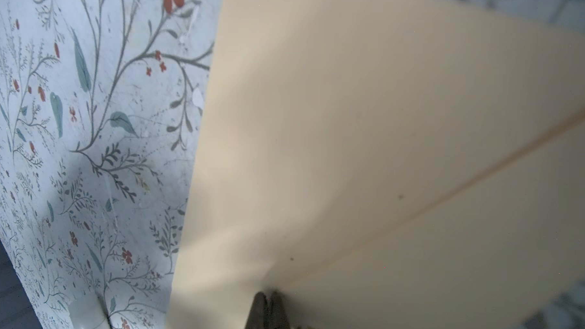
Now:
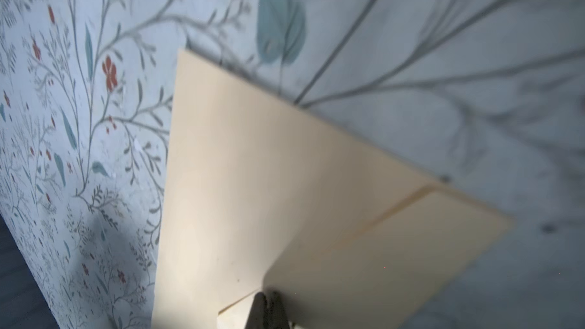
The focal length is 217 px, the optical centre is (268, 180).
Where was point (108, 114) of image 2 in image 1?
[156, 48]
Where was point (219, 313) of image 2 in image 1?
hidden
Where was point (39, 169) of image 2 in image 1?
[23, 110]
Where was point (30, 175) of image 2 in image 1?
[8, 116]
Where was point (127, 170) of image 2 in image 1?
[170, 130]
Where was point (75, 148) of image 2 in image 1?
[88, 90]
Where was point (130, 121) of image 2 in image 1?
[193, 63]
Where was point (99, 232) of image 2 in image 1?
[104, 201]
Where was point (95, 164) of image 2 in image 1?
[116, 115]
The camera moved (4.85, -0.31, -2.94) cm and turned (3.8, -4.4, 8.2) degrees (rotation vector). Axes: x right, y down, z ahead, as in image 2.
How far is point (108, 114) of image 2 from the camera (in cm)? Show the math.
In image 1: (156, 48)
Lens distortion: small, but non-square pixels can throw off triangulation
Depth ~ 13.1 cm
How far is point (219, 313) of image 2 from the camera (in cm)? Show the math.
In image 1: hidden, so can't triangulate
Depth ~ 12.2 cm
